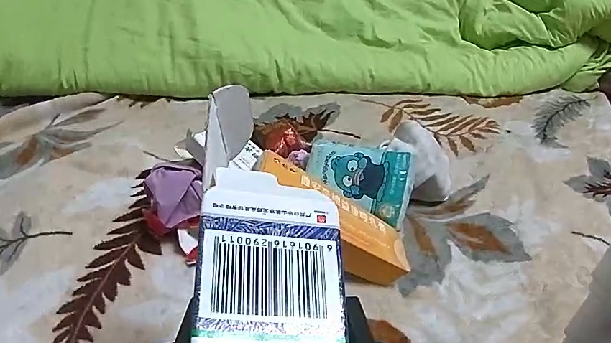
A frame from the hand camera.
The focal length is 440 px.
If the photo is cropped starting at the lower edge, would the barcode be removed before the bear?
yes
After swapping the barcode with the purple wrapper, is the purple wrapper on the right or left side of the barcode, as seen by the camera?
right
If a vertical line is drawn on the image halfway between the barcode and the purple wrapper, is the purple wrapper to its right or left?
left
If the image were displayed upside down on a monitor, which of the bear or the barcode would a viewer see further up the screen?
the barcode
